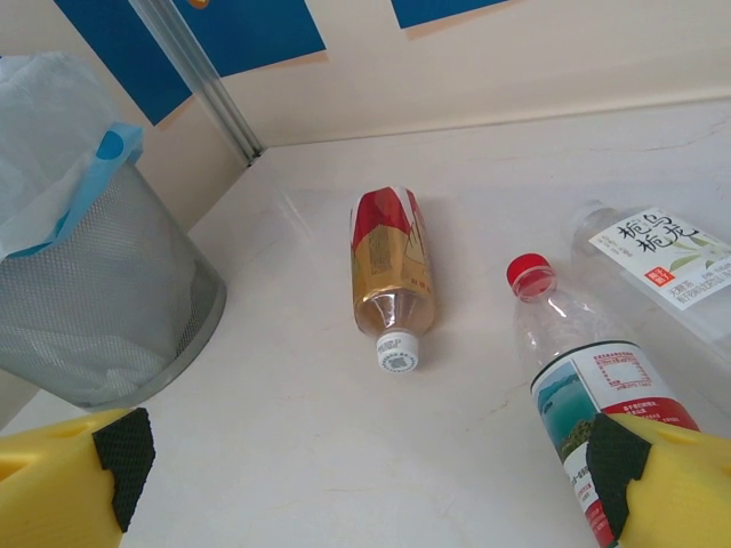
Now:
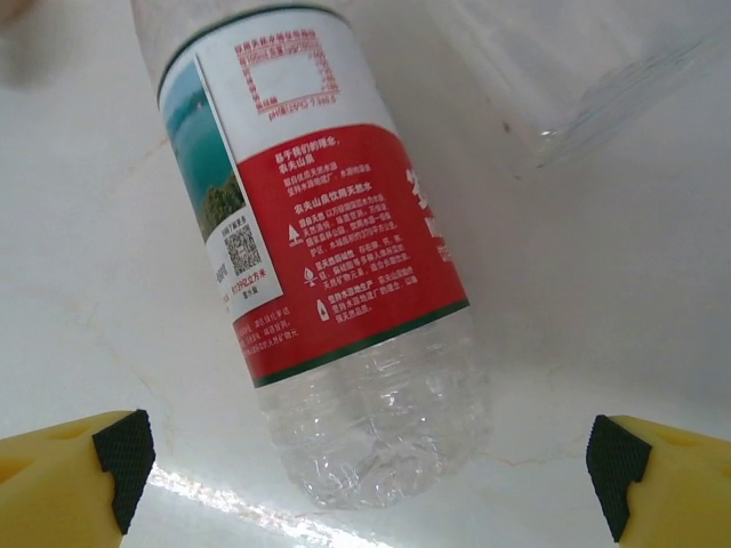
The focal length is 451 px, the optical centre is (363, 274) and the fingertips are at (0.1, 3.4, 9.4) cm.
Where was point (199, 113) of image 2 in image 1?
[573, 384]
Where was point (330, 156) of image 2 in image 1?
[655, 411]
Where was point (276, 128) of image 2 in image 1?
[622, 394]
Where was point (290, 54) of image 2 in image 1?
[622, 362]
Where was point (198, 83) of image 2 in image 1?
[573, 371]
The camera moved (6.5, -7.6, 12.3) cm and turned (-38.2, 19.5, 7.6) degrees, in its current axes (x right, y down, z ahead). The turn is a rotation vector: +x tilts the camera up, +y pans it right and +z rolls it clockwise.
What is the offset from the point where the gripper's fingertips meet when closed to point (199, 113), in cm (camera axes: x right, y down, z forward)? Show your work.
Same point in image 1: (573, 384)
Lens distortion: small
Corrected for the turn = (573, 384) rotated by (38.2, -19.5, -7.6) degrees = (402, 51)
Disparity in x = 402 - 199 = 203 px
Pixels from centre = 402 - 363 = 39 px
Depth = (focal length * move right - pixels from centre * move ahead) / disparity = (451 * 6.5 - 39 * 12.3) / 203 = (2931.5 - 479.7) / 203 = 2451.8 / 203 = 12.1 cm
Right of the camera = (x - centre x) * depth / focal length = (199 - 363) * 12.1 / 451 = -4.4 cm
Down from the camera = (y - centre y) * depth / focal length = (113 - 274) * 12.1 / 451 = -4.3 cm
From the fingertips = (right, down, depth) - fingertips = (-4.4, -4.3, 12.1) - (0.1, 3.4, 9.4) = (-4.5, -7.7, 2.7) cm
Between the fingers? no
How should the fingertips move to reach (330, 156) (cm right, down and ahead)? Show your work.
Same point in image 1: (655, 411)
Lens distortion: small
Corrected for the turn = (655, 411) rotated by (38.2, -19.5, -7.6) degrees = (470, 71)
Disparity in x = 470 - 330 = 140 px
Pixels from centre = 470 - 363 = 107 px
Depth = (focal length * move right - pixels from centre * move ahead) / disparity = (451 * 6.5 - 107 * 12.3) / 140 = (2931.5 - 1316.1) / 140 = 1615.4 / 140 = 11.5 cm
Right of the camera = (x - centre x) * depth / focal length = (330 - 363) * 11.5 / 451 = -0.8 cm
Down from the camera = (y - centre y) * depth / focal length = (156 - 274) * 11.5 / 451 = -3.0 cm
From the fingertips = (right, down, depth) - fingertips = (-0.8, -3.0, 11.5) - (0.1, 3.4, 9.4) = (-0.9, -6.4, 2.1) cm
Between the fingers? no
